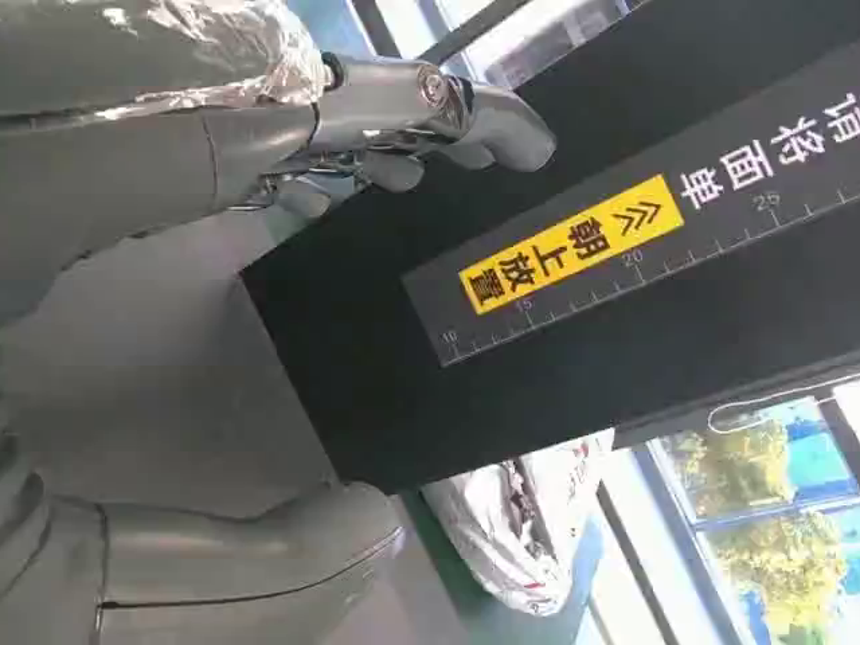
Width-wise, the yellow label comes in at 2.2 cm.
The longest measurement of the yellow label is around 9.4 cm.
